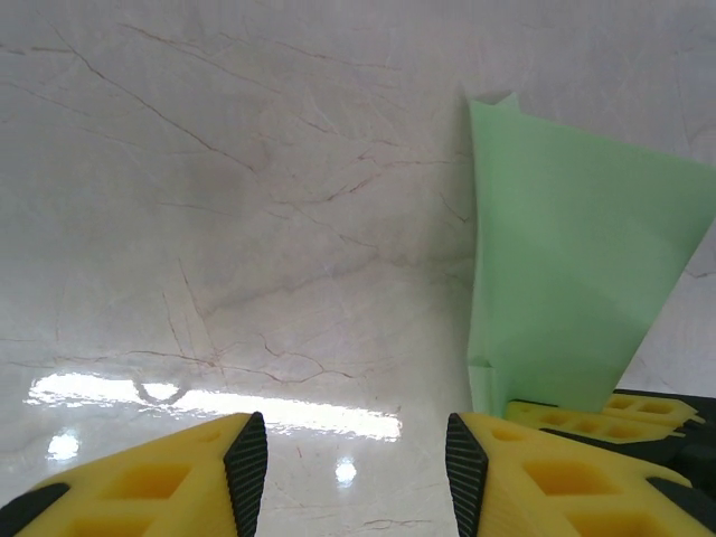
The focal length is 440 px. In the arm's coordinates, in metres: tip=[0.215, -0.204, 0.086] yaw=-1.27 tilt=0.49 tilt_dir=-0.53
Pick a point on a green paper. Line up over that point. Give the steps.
Green paper: at (575, 279)
Where the gripper would land: (281, 344)
Error right in the image ~ 0.115 m
Error up in the image ~ 0.021 m
Image right, in the arm's axes = (cos(yaw), sin(yaw)) = (cos(-1.27), sin(-1.27)) = (0.296, -0.955)
Image up, in the arm's axes = (-sin(yaw), cos(yaw)) = (0.955, 0.296)
Move = error right * image right + error up * image up = 0.115 * (0.296, -0.955) + 0.021 * (0.955, 0.296) = (0.054, -0.104) m
Goal = tip + move = (0.215, -0.204) + (0.054, -0.104) = (0.269, -0.308) m
Distance to move = sqrt(0.054**2 + (-0.104)**2) = 0.117 m
Lined up already (within 0.02 m)? 0.117 >= 0.02, so no
